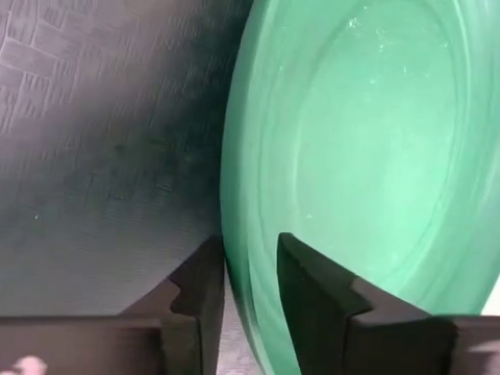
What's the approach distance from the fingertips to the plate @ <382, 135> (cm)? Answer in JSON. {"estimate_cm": 5.6}
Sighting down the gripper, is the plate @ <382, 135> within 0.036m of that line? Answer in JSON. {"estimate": false}
